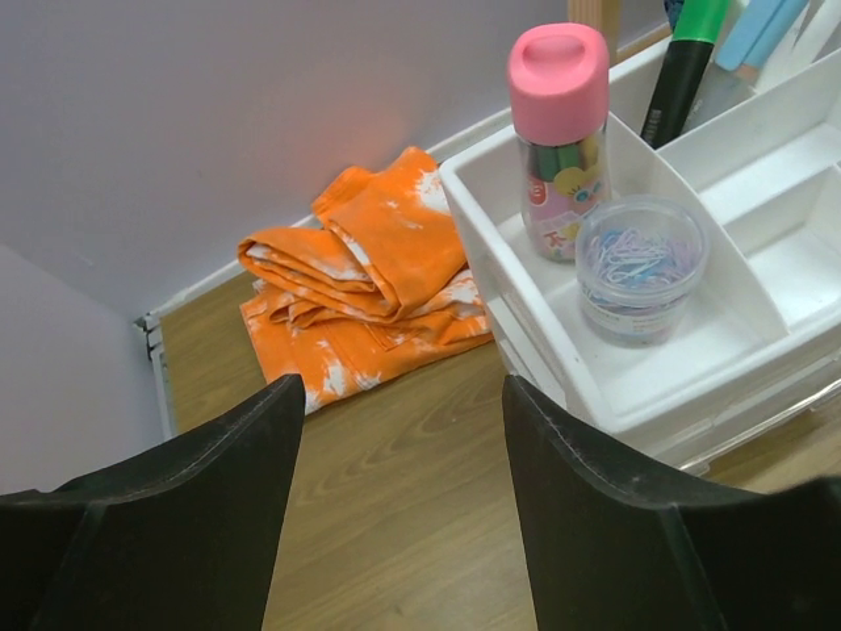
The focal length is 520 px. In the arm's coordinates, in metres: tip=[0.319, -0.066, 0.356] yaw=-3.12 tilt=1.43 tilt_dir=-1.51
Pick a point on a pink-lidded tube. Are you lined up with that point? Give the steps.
Pink-lidded tube: pixel (559, 62)
Where the gripper would land if lowered straight down: (527, 549)
Gap right in the picture ≈ 0.064 m
Gap up in the picture ≈ 0.137 m
Picture right, in the arm's axes = (cos(yaw), sin(yaw)) = (cos(-3.12), sin(-3.12)) = (-1.000, -0.022)
Picture up, in the arm's axes = (-sin(yaw), cos(yaw)) = (0.022, -1.000)
Move = gap right * picture right + gap up * picture up = 0.064 * (-1.000, -0.022) + 0.137 * (0.022, -1.000) = (-0.061, -0.138) m
New position = tip + move = (0.319, -0.066) + (-0.061, -0.138) = (0.258, -0.204) m
Distance to move = sqrt((-0.061)^2 + (-0.138)^2) = 0.151 m
Lined up (within 0.02 m)? 0.151 >= 0.02, so no
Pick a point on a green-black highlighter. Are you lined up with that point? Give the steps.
Green-black highlighter: pixel (697, 26)
Where the gripper would land if lowered straight down: (527, 549)
Gap right in the picture ≈ 0.141 m
Gap up in the picture ≈ 0.206 m
Picture right, in the arm's axes = (cos(yaw), sin(yaw)) = (cos(-3.12), sin(-3.12)) = (-1.000, -0.022)
Picture up, in the arm's axes = (-sin(yaw), cos(yaw)) = (0.022, -1.000)
Move = gap right * picture right + gap up * picture up = 0.141 * (-1.000, -0.022) + 0.206 * (0.022, -1.000) = (-0.136, -0.209) m
New position = tip + move = (0.319, -0.066) + (-0.136, -0.209) = (0.183, -0.275) m
Distance to move = sqrt((-0.136)^2 + (-0.209)^2) = 0.249 m
Lined up (within 0.02 m)? 0.249 >= 0.02, so no
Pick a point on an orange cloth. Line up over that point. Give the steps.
Orange cloth: pixel (365, 299)
Where the gripper would land if lowered straight down: (527, 549)
Gap right in the picture ≈ -0.131 m
Gap up in the picture ≈ 0.235 m
Picture right, in the arm's axes = (cos(yaw), sin(yaw)) = (cos(-3.12), sin(-3.12)) = (-1.000, -0.022)
Picture up, in the arm's axes = (-sin(yaw), cos(yaw)) = (0.022, -1.000)
Move = gap right * picture right + gap up * picture up = -0.131 * (-1.000, -0.022) + 0.235 * (0.022, -1.000) = (0.136, -0.232) m
New position = tip + move = (0.319, -0.066) + (0.136, -0.232) = (0.455, -0.298) m
Distance to move = sqrt(0.136^2 + (-0.232)^2) = 0.269 m
Lined up already (within 0.02 m)? 0.269 >= 0.02, so no
